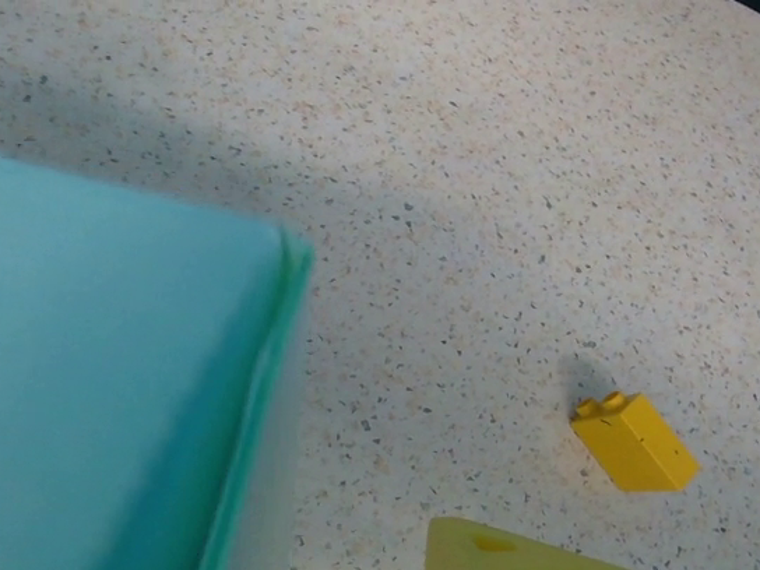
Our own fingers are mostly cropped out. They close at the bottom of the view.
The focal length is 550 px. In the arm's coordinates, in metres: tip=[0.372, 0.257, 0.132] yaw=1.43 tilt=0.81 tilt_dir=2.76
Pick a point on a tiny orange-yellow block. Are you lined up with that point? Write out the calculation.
Tiny orange-yellow block: at (626, 433)
Where the gripper would land if lowered vertically: (247, 532)
Error right in the picture ~ 0.148 m
Error up in the picture ~ 0.036 m
Picture right, in the arm's axes = (cos(yaw), sin(yaw)) = (cos(1.43), sin(1.43)) = (0.140, 0.990)
Picture up, in the arm's axes = (-sin(yaw), cos(yaw)) = (-0.990, 0.140)
Move = error right * picture right + error up * picture up = 0.148 * (0.140, 0.990) + 0.036 * (-0.990, 0.140) = (-0.015, 0.152) m
Target = tip + move = (0.372, 0.257) + (-0.015, 0.152) = (0.357, 0.409) m
Length of the move = sqrt((-0.015)**2 + 0.152**2) = 0.153 m
Lined up (within 0.02 m)? 0.153 >= 0.02, so no
